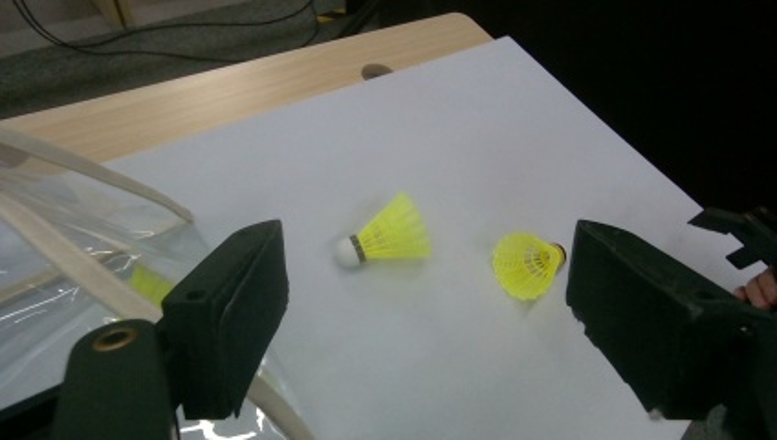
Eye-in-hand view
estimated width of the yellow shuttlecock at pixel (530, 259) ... 58 millimetres
